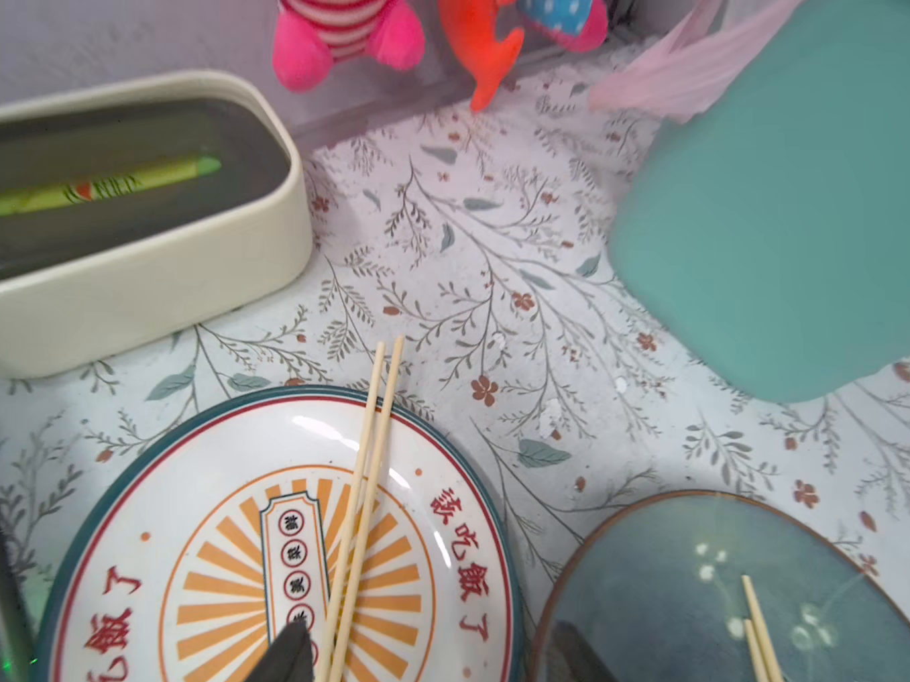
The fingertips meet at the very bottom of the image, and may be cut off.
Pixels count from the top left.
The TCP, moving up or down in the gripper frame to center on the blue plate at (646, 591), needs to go 96 mm down.
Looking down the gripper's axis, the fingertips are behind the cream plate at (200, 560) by 95 mm.
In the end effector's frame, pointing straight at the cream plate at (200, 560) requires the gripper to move down.
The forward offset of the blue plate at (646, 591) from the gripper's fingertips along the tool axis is 100 mm.
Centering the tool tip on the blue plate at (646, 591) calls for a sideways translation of 108 mm to the right.
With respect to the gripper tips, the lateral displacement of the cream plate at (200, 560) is 111 mm to the left.
